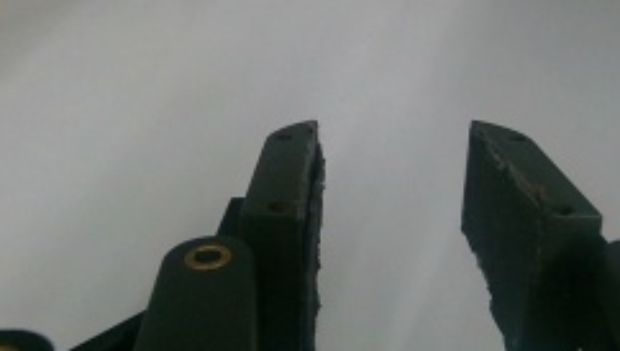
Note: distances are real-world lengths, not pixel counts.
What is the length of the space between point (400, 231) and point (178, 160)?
3.30 inches

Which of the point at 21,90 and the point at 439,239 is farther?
the point at 21,90

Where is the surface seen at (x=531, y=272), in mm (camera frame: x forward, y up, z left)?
(76, -13, -31)

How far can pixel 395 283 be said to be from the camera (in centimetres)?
18.6

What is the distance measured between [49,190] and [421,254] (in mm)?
130

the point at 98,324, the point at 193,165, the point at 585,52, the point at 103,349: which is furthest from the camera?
the point at 585,52

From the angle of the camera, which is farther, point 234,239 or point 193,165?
point 193,165

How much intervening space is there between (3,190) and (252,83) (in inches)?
3.74

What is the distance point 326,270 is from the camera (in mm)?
188

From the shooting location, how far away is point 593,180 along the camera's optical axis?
0.667 feet

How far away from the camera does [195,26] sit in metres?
0.231

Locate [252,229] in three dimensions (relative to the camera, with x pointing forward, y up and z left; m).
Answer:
(0.077, -0.007, 0.008)

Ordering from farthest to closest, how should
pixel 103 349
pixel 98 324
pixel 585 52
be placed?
pixel 585 52 > pixel 98 324 > pixel 103 349

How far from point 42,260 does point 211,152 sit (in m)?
0.065

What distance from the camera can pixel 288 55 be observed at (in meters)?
0.226

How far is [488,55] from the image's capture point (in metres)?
0.228

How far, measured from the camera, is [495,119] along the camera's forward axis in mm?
214

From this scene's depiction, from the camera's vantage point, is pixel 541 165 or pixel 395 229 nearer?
pixel 541 165

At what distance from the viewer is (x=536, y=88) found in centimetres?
22.1

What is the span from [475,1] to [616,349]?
0.206 m

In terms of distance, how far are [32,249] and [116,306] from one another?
3.6cm

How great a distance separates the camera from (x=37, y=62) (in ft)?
0.731

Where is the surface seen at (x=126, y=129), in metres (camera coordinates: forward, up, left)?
(0.210, 0.017, 0.068)
